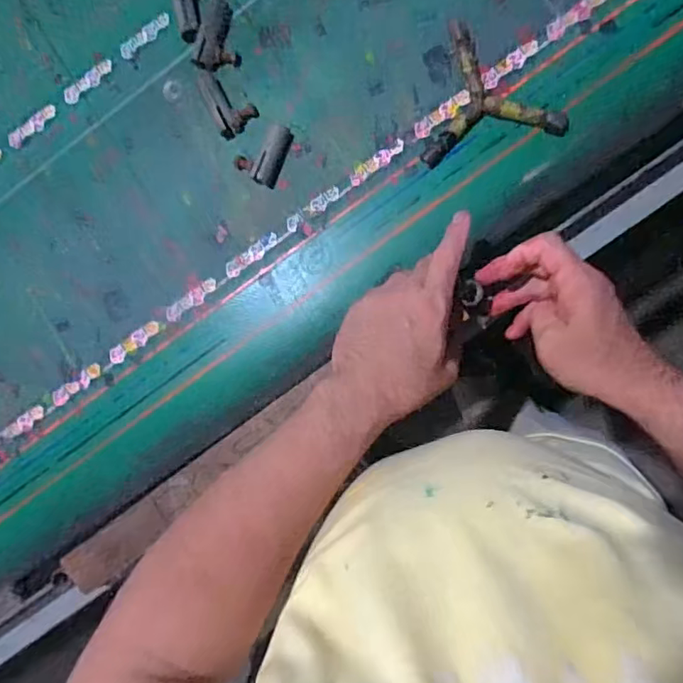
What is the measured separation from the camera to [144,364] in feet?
1.926

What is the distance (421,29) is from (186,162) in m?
0.267

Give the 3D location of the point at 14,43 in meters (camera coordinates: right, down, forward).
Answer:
(-0.348, -0.317, 0.599)

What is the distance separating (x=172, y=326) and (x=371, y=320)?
232mm

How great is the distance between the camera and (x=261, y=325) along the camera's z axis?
22.61 inches

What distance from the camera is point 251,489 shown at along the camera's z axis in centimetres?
38.3

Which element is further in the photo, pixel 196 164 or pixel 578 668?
pixel 196 164

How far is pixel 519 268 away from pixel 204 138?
33.9cm

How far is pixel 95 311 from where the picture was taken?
58.4 cm

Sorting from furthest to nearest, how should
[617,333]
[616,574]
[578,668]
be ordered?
[617,333], [616,574], [578,668]

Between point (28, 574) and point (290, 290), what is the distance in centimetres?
42.6

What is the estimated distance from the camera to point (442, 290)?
17.31 inches

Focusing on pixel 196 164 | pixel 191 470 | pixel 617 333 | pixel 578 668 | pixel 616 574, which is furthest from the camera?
pixel 196 164

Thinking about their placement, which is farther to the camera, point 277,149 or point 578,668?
point 277,149

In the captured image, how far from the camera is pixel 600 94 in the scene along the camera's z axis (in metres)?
0.525

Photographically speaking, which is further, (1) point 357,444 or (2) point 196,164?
(2) point 196,164

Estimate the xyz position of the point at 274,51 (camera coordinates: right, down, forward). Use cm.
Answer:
(-6.8, -29.2, 56.7)

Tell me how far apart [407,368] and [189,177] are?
1.029 ft

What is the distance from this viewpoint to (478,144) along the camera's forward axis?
1.751ft

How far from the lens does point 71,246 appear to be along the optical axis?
59.2 cm

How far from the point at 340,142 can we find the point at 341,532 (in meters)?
0.374

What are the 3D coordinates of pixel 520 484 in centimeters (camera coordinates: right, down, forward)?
(10.6, 8.5, 33.5)

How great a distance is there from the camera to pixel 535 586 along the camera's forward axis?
27.0cm
